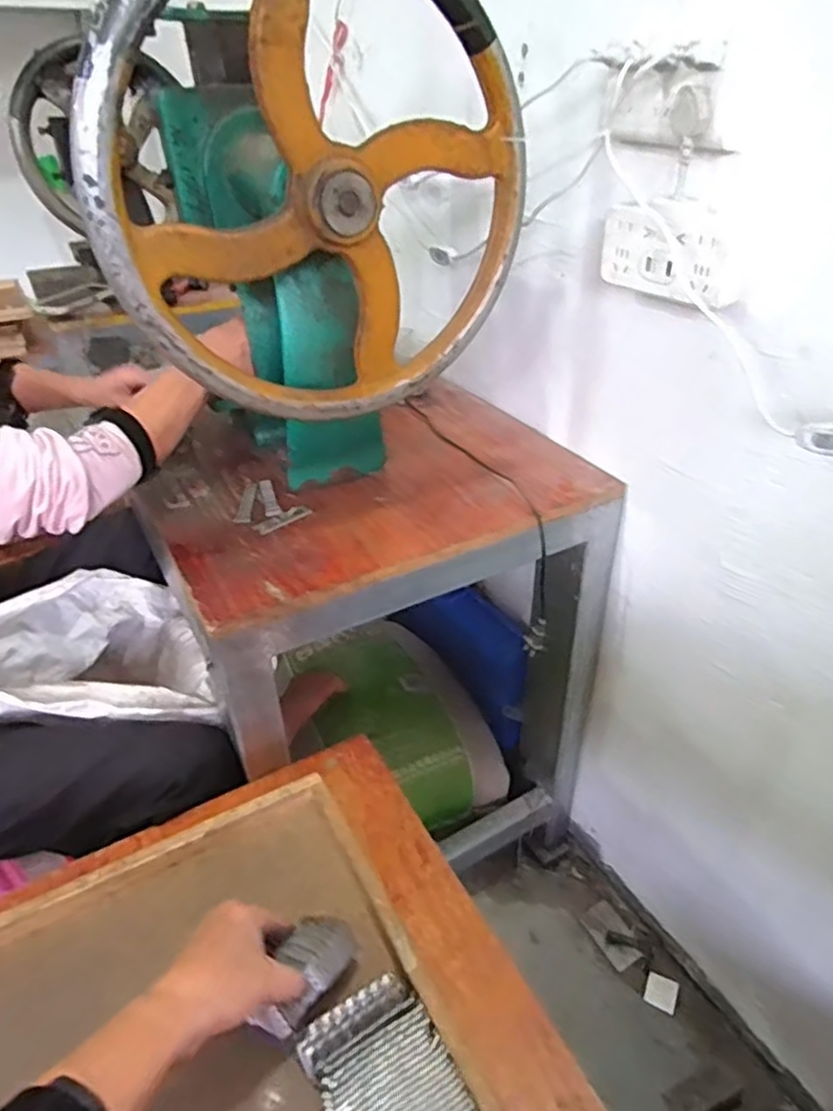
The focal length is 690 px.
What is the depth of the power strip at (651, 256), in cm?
64.0
